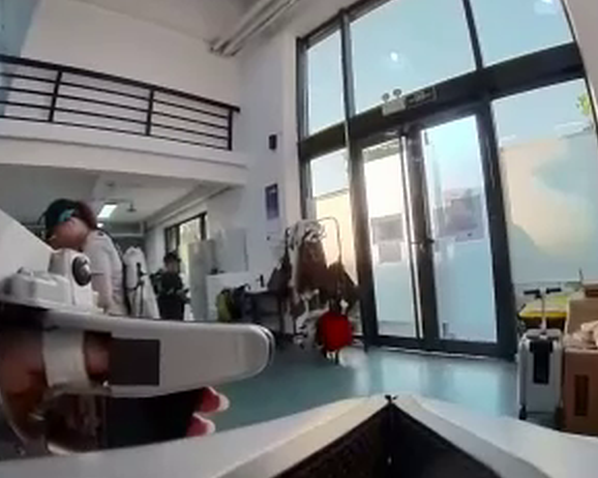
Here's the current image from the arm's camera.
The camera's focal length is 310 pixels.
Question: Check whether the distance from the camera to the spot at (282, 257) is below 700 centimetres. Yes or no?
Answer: yes

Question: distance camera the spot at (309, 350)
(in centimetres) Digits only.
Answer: 347.5

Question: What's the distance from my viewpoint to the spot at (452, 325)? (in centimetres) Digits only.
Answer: 264.3

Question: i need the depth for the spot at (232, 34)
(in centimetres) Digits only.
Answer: 451.0

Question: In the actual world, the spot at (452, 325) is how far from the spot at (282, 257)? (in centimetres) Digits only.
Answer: 219.1

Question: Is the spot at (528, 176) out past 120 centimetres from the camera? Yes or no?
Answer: yes

